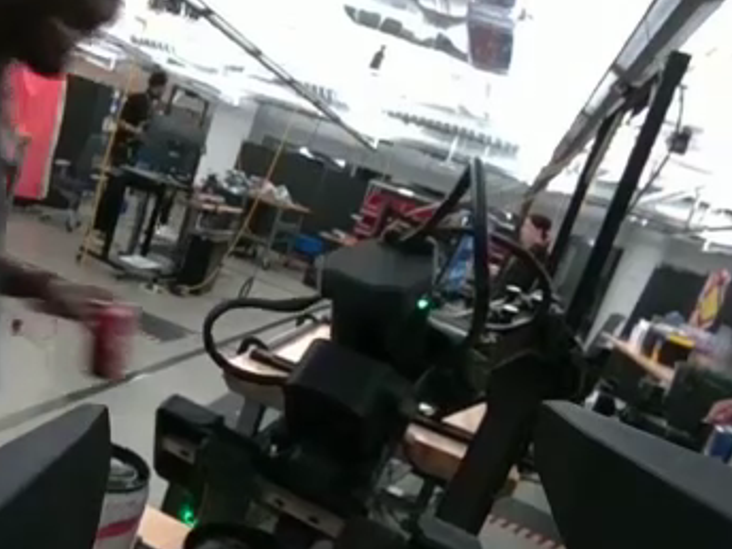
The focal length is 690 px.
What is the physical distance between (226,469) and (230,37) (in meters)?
5.493

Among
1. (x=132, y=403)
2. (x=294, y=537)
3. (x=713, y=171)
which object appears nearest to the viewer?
(x=294, y=537)

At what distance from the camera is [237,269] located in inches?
224.35

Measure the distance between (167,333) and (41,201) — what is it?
1.971 m

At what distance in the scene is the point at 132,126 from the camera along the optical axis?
213.17 inches

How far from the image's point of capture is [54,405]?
299.5 cm

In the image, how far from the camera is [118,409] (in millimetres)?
3164

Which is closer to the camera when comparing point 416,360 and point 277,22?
point 416,360

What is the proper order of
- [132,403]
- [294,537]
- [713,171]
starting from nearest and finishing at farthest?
[294,537] → [132,403] → [713,171]

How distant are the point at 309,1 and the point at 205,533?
5.536 meters

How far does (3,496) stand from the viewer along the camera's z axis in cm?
6.7

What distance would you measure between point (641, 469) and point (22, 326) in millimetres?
4309

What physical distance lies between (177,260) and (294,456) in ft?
17.822

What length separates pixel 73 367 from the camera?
3.539 m

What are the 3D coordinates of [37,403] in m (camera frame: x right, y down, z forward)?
(-1.509, 0.589, 2.959)

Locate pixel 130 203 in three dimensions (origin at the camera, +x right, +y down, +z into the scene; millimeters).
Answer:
(-1963, -596, 5572)

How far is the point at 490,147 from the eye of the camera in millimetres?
5538

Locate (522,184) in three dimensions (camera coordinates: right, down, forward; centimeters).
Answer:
(117.3, -68.7, 558.9)

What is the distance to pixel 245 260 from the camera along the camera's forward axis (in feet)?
18.700

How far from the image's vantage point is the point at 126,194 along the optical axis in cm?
556.1

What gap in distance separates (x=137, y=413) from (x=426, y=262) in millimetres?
3082

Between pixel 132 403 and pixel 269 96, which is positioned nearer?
pixel 132 403

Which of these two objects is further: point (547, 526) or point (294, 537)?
point (547, 526)
